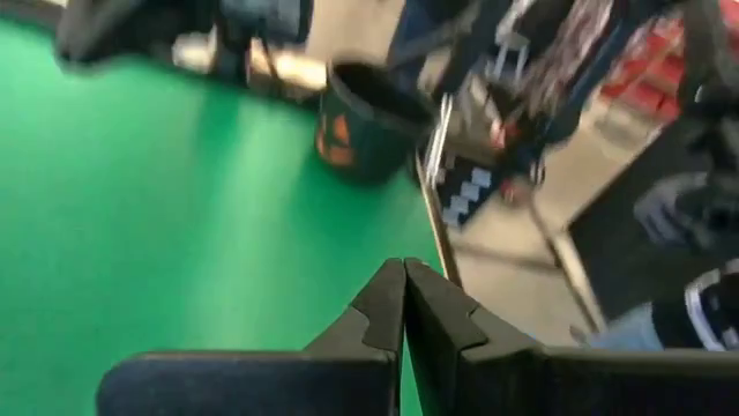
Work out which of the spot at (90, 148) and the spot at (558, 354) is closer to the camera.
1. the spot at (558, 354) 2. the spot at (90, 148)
1

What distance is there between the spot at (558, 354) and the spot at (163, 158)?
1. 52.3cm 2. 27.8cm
1

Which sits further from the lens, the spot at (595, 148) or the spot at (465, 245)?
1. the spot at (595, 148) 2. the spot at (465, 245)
1

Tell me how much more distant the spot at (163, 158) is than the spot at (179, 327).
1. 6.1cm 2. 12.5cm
2

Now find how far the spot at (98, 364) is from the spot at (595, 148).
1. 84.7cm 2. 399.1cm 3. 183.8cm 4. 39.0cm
2

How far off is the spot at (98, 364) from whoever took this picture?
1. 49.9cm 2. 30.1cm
2

